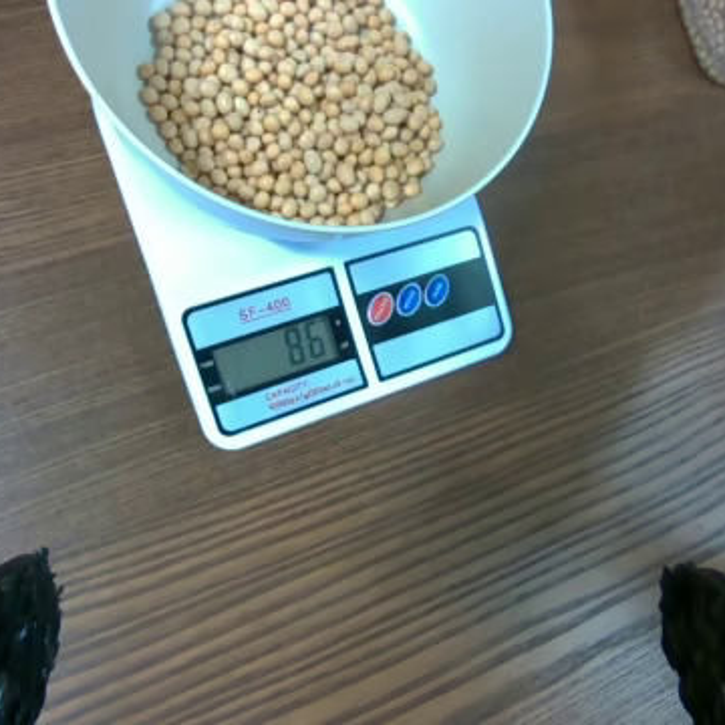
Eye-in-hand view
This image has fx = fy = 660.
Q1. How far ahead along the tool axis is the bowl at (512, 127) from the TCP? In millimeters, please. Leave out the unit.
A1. 175

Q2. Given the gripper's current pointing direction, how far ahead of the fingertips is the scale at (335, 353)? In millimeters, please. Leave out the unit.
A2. 191

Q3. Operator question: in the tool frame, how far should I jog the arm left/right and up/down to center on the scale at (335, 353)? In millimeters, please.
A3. left by 18, then down by 51

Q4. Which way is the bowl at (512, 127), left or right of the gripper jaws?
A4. right

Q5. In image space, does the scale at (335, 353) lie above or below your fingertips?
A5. above

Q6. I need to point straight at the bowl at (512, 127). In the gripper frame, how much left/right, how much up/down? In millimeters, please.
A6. right by 48, then up by 45

